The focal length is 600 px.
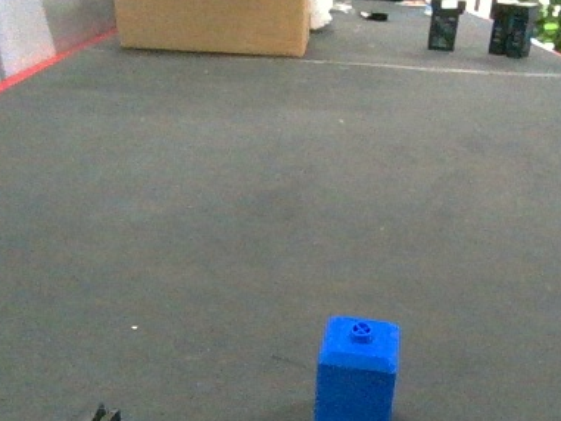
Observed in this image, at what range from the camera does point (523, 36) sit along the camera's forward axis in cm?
163.4

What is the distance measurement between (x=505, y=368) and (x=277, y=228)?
0.293m

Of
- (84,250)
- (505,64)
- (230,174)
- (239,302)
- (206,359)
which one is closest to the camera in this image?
(206,359)

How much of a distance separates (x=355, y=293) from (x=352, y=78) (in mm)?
903

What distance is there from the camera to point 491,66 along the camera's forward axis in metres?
1.526

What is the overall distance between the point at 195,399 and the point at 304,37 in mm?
1264

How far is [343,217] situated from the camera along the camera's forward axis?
2.224 ft

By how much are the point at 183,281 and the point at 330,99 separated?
0.709 m

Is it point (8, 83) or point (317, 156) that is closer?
point (317, 156)

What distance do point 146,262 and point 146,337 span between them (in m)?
0.122

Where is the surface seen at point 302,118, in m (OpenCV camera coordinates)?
(0.039, -0.155, 1.044)

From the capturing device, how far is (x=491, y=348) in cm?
45.4

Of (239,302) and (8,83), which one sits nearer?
(239,302)

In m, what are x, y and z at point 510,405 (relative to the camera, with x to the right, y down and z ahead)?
(0.159, 0.135, 0.394)

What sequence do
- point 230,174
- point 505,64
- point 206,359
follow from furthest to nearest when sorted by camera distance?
point 505,64, point 230,174, point 206,359

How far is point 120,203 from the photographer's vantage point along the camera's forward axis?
703 mm

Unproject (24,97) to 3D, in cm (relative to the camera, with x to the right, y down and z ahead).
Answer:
(-45.0, -19.6, 111.3)

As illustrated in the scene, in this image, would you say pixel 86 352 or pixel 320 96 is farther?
pixel 320 96

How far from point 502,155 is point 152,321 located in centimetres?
62.7

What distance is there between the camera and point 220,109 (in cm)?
108.1

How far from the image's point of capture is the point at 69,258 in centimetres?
58.3

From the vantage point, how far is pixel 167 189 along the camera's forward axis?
744 millimetres

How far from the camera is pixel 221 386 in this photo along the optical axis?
414 millimetres
